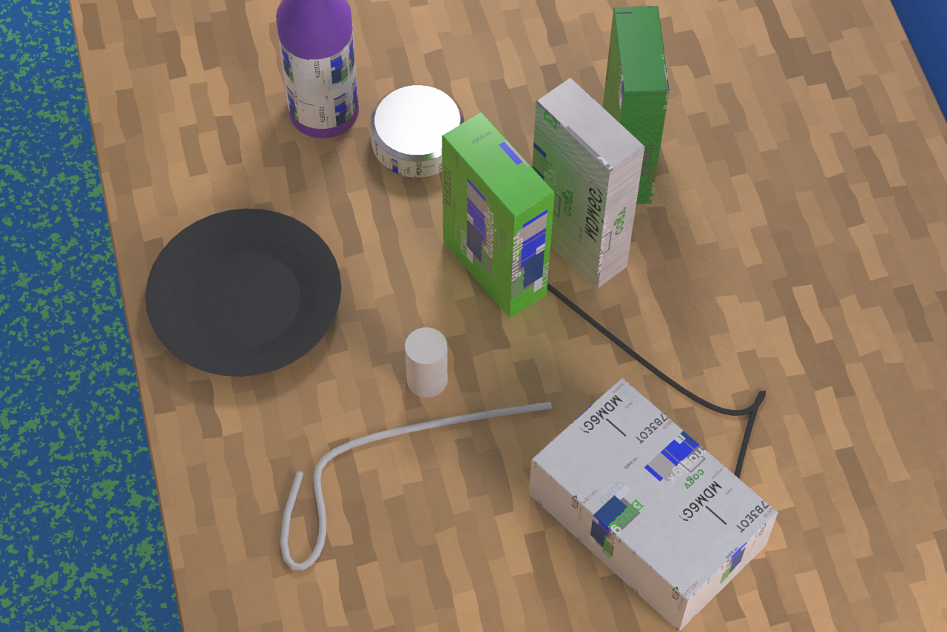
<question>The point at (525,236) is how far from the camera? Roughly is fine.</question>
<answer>Approx. 5 ft.</answer>
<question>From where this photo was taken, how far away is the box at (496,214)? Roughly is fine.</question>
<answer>Approx. 5 ft.</answer>
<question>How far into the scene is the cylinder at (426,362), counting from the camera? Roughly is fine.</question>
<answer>Approx. 5 ft.</answer>
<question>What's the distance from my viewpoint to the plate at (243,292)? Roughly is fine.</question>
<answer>Approx. 5 ft.</answer>
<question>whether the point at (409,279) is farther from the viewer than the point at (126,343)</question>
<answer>No.</answer>
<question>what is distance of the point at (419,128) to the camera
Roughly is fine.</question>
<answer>Approx. 5 ft.</answer>
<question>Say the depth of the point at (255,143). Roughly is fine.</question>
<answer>Approx. 6 ft.</answer>
